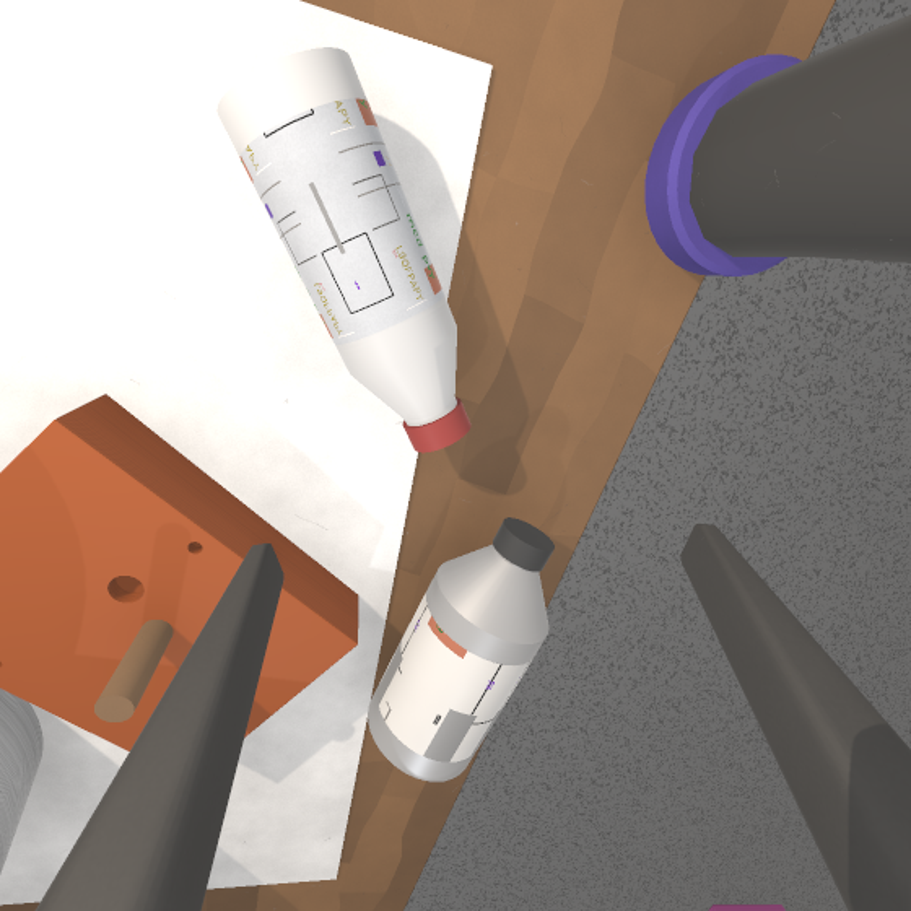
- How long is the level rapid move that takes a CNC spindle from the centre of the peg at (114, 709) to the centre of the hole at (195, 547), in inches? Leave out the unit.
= 2
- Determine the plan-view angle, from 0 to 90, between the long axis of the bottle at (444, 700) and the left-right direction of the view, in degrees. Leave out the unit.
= 64
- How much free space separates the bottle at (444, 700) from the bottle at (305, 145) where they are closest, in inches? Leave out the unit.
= 2
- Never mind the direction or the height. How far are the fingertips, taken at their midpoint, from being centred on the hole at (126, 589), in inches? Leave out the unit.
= 6
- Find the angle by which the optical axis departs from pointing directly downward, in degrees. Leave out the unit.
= 24
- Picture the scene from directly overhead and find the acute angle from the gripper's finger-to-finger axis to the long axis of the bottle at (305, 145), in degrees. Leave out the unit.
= 69
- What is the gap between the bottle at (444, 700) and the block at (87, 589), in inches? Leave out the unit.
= 1
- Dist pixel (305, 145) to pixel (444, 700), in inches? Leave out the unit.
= 10
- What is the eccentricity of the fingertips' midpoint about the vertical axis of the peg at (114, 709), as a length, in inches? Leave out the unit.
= 6
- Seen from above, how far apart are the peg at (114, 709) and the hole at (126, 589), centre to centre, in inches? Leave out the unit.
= 1
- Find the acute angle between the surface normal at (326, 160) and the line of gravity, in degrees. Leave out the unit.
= 5
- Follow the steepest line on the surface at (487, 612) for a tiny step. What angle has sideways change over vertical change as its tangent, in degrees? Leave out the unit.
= 44
